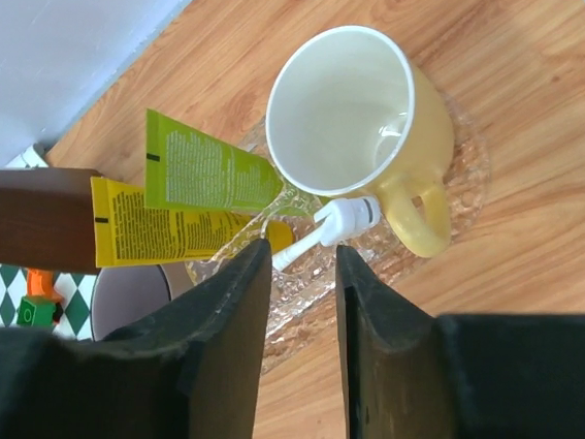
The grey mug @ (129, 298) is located 227mm from the end effector's fingertips.
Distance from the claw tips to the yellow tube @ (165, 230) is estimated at 117mm.
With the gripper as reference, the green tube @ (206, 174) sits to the left.
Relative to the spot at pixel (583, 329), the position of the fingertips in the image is higher.
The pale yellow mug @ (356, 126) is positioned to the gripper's right.
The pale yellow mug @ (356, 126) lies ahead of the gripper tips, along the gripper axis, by 133mm.
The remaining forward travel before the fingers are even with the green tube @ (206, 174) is 68mm.
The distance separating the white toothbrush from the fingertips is 46mm.
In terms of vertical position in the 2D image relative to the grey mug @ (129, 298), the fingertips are further up.
